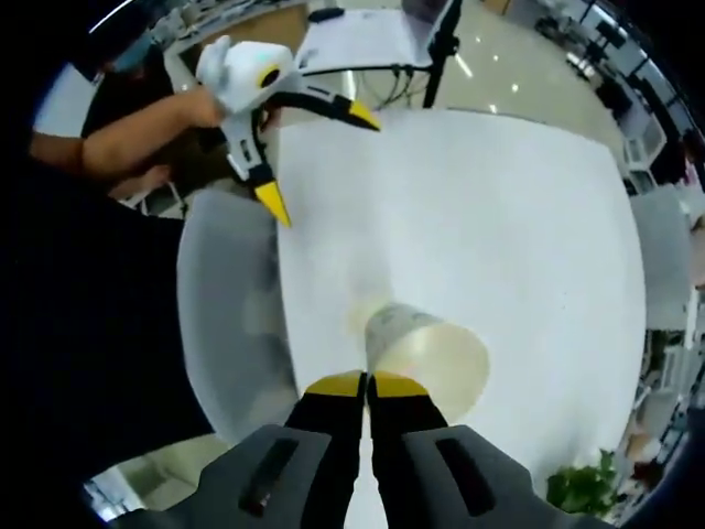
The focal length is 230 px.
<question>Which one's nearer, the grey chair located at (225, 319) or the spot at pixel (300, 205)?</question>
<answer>the grey chair located at (225, 319)</answer>
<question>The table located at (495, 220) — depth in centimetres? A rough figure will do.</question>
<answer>approx. 41 centimetres</answer>
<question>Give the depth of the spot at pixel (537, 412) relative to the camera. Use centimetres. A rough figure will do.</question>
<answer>approx. 36 centimetres</answer>
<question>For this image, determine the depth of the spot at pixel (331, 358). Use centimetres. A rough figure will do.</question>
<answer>approx. 39 centimetres</answer>
